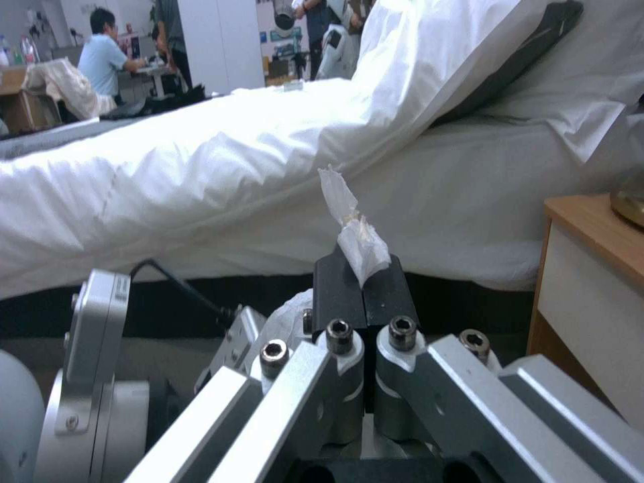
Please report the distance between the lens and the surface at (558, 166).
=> It's 49.2 cm away.
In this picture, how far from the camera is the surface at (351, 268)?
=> Close to 13.1 cm.
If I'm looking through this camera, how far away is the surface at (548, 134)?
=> Looks like 48.4 cm.
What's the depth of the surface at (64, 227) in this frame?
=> The camera is 58.6 cm from the surface at (64, 227).
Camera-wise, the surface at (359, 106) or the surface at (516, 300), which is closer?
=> Closer: the surface at (359, 106)
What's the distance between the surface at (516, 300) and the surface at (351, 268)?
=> Around 58.7 cm, point to point.
